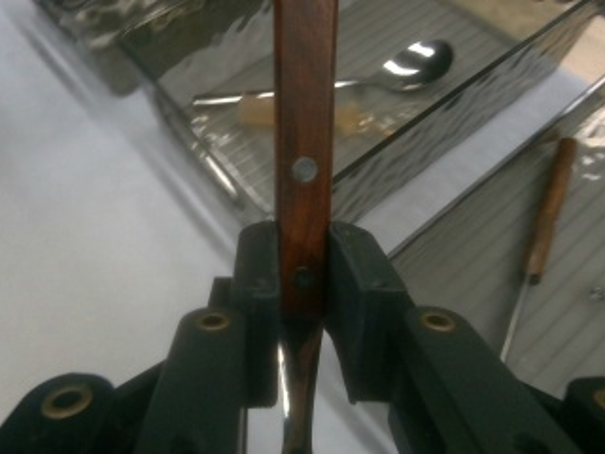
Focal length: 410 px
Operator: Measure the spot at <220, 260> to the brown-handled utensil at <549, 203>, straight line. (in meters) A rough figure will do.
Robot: 0.20 m.
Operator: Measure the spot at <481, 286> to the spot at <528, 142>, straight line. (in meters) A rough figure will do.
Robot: 0.11 m.
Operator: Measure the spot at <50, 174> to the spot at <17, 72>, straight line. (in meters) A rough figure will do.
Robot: 0.11 m.
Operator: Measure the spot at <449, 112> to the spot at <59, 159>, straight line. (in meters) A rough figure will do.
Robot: 0.25 m.
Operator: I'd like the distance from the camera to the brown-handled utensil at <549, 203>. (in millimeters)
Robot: 253 mm.
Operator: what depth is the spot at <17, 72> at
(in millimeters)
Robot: 311 mm.
